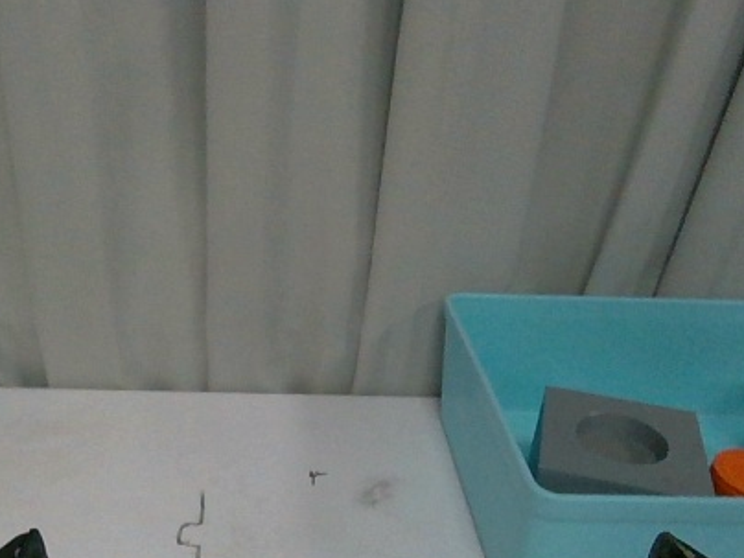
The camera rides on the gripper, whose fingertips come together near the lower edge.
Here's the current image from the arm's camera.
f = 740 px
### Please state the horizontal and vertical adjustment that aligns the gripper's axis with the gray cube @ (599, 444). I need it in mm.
right: 190, down: 177

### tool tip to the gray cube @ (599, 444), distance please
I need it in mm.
381

